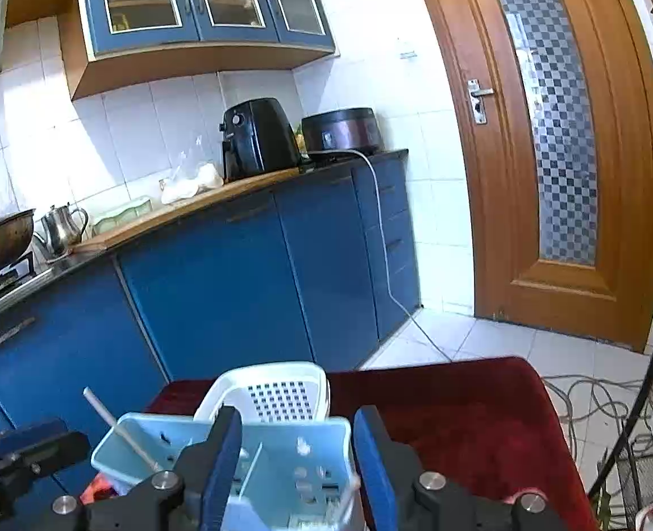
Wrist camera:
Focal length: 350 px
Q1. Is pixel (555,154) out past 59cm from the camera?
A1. yes

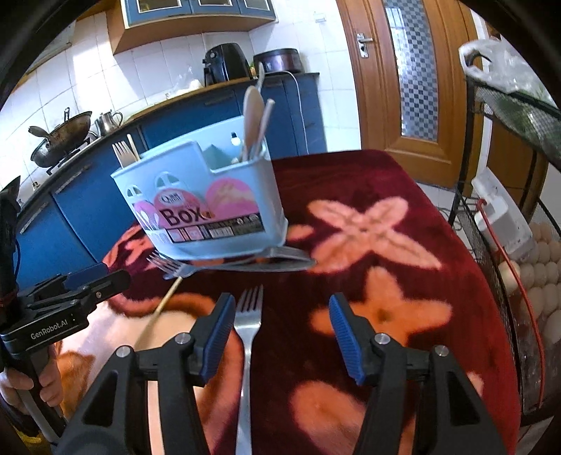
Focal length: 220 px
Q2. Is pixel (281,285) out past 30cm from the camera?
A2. no

